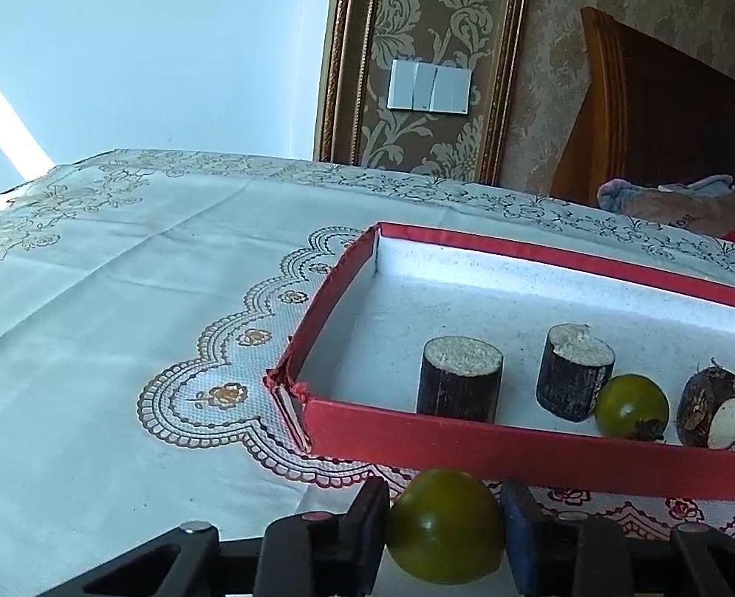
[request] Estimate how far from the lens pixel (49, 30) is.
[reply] 67.2 centimeters.
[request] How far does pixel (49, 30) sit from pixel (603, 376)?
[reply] 87.2 centimeters.
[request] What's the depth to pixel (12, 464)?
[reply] 18.4 centimeters.
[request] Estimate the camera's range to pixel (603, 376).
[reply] 23.3 centimeters.
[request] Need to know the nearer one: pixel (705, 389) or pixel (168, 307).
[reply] Pixel (705, 389).
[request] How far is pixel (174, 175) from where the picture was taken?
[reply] 57.2 centimeters.
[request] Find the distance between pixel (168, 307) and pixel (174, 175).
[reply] 31.1 centimeters.
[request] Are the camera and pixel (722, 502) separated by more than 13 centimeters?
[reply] Yes.
